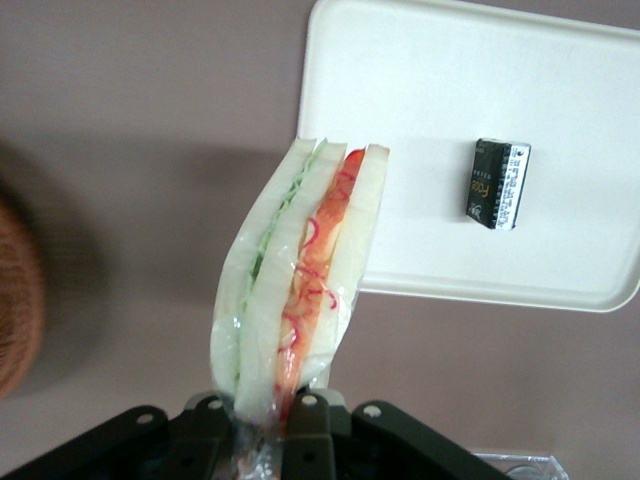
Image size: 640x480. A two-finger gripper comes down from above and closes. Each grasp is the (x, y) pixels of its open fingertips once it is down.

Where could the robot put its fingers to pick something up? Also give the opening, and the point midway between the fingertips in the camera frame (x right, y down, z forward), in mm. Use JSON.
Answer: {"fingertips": [[479, 227], [516, 135]], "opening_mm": 86, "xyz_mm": [158, -56, 350]}

